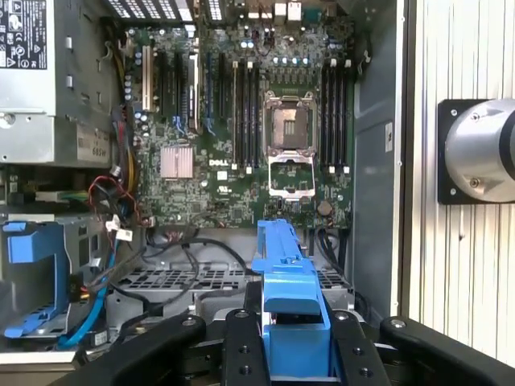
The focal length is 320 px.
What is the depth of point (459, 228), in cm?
50.4
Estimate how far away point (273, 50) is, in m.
0.45
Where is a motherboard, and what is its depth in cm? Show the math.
Pixel: (241, 137)
Opposite edges: (133, 115), (351, 115)
Size in pixels = 351 − 133 = 218 px
True size ≈ 30.7 cm
Distance from the camera = focal length × true size ÷ size in pixels = 320 × 30.7 ÷ 218 = 45.1 cm
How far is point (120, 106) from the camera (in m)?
0.41
